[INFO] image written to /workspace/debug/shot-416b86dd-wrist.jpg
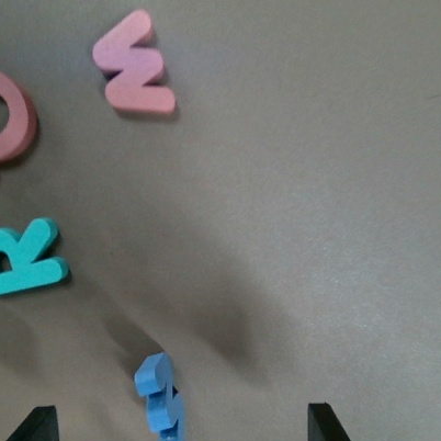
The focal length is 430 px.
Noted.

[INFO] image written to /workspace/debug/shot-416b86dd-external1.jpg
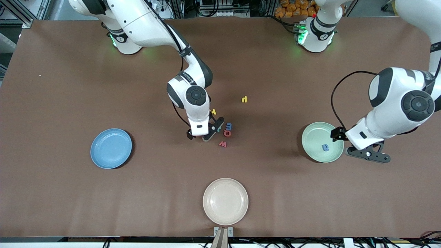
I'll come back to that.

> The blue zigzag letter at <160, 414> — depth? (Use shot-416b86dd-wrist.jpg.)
approximately 154 millimetres
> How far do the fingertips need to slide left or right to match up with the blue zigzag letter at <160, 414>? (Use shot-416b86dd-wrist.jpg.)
left: 8 millimetres
